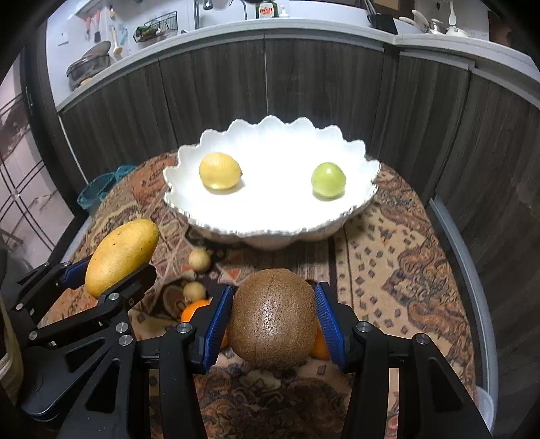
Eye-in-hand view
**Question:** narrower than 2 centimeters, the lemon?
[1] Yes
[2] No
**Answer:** 2

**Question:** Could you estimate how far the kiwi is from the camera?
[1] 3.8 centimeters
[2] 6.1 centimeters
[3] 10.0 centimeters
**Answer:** 3

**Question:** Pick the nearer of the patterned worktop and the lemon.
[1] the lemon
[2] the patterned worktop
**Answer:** 2

